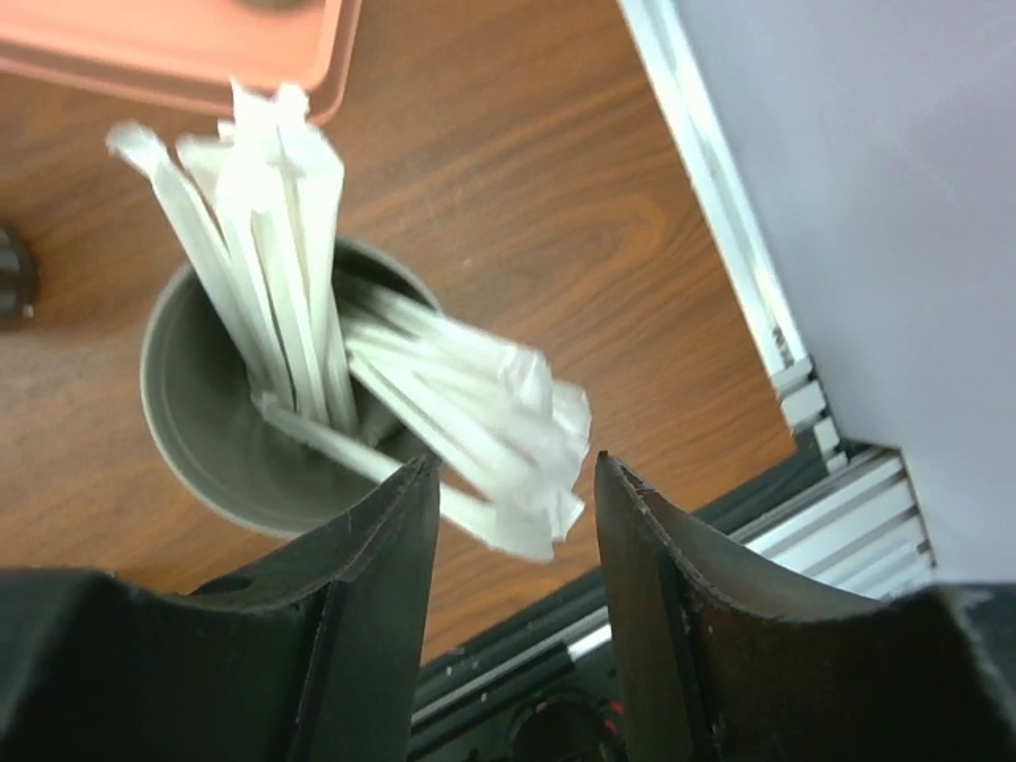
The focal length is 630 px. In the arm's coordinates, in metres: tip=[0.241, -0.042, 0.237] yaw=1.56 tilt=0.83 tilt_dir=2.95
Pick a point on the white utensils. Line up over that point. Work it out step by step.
White utensils: pixel (462, 399)
Where the gripper would land: (492, 443)
Gap right in the picture ≈ -0.007 m
Gap up in the picture ≈ 0.012 m
Picture right, in the arm's axes = (cos(yaw), sin(yaw)) = (cos(1.56), sin(1.56)) = (0.011, 1.000)
Picture up, in the arm's axes = (-sin(yaw), cos(yaw)) = (-1.000, 0.011)
Move = gap right × picture right + gap up × picture up = -0.007 × (0.011, 1.000) + 0.012 × (-1.000, 0.011) = (-0.012, -0.007) m
Target = tip + move = (0.241, -0.042) + (-0.012, -0.007) = (0.229, -0.049) m
Length of the move = √((-0.012)² + (-0.007)²) = 0.014 m
Already lined up (within 0.02 m)? 0.014 < 0.02, so yes
